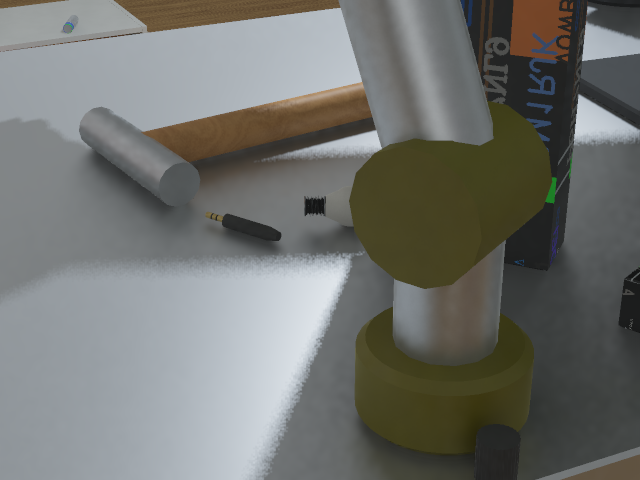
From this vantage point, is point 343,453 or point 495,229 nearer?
point 495,229

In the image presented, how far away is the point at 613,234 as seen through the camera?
65.3 cm

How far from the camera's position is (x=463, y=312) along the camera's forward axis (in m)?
0.46

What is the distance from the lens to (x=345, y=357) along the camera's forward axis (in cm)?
54.1

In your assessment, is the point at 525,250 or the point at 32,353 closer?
the point at 32,353

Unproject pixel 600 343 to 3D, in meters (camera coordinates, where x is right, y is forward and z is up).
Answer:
(0.130, 0.551, -0.048)

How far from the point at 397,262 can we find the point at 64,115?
0.43m

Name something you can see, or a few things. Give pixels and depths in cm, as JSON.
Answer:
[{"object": "plug", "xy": [246, 226], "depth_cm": 64.9}, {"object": "cap", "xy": [497, 453], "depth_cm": 44.9}]

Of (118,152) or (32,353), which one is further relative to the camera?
(118,152)

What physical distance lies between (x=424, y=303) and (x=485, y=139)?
6.8 centimetres

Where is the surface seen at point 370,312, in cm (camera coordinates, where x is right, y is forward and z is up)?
(2.4, 57.7, -3.5)

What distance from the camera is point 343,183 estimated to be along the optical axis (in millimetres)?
715

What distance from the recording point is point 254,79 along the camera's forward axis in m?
0.89

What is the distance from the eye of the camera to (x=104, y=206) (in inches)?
27.02

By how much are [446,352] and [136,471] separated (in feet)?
0.43

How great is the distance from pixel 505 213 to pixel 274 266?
0.21 meters

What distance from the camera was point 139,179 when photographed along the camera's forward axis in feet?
2.28

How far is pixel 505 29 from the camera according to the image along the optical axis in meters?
0.57
